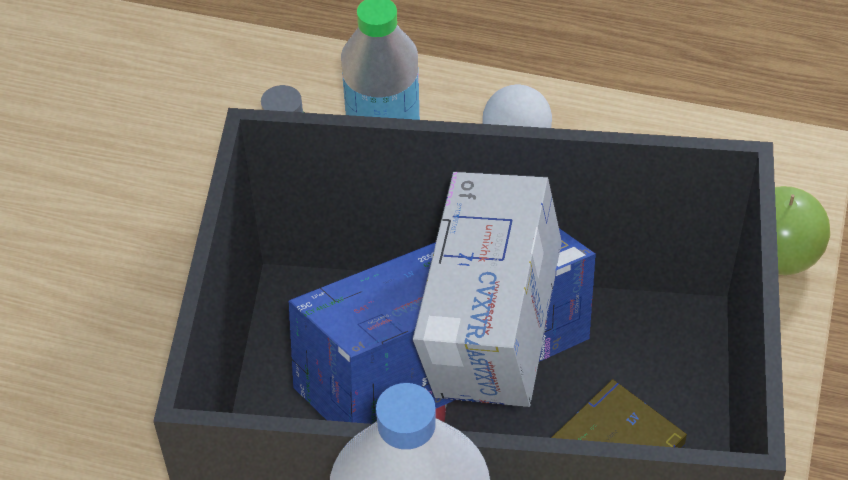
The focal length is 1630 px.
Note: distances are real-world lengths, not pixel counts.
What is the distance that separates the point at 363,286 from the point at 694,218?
26.0 centimetres

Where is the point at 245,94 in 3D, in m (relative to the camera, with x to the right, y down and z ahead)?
(-0.152, -0.124, 1.392)

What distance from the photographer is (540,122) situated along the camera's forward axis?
1308mm

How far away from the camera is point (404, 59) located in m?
1.25

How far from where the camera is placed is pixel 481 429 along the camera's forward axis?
1178 mm

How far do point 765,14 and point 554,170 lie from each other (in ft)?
4.36

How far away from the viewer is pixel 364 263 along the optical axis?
1.26 m

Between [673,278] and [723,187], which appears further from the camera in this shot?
[673,278]

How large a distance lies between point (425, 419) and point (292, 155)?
0.39 metres

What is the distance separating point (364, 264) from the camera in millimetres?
1262

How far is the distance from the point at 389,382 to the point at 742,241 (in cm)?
29.5

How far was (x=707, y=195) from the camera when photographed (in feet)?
3.79

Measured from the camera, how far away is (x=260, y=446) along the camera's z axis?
100.2 cm

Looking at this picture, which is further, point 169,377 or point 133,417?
point 133,417

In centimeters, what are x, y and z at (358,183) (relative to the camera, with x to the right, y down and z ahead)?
(-4.8, -4.1, 118.6)

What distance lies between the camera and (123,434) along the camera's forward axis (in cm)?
118.4

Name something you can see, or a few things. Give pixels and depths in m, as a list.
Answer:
- box [489,289]: 1.008 m
